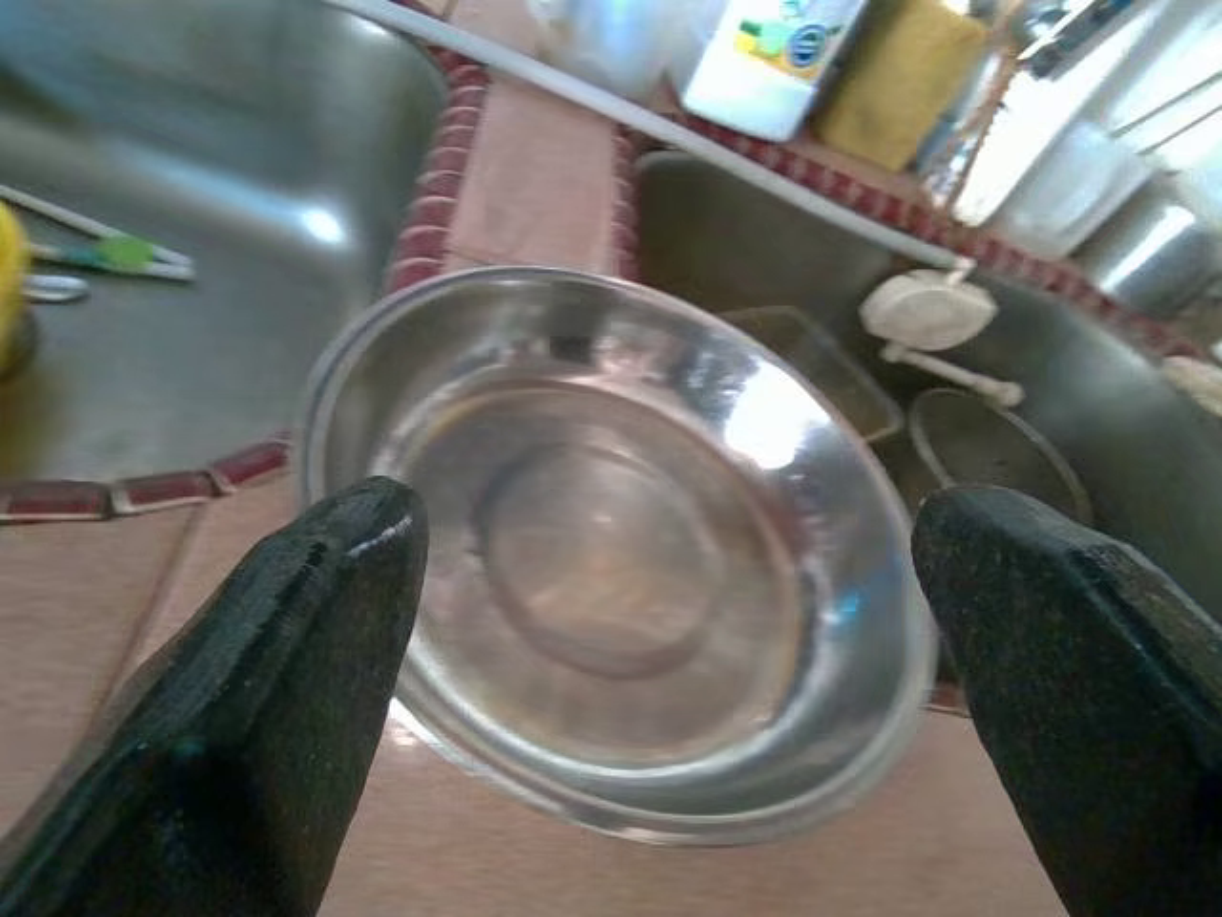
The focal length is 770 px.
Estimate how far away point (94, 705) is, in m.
0.14
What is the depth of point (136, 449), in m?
0.35
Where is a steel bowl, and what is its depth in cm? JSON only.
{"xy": [613, 543], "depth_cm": 20.9}
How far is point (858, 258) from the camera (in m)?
0.47
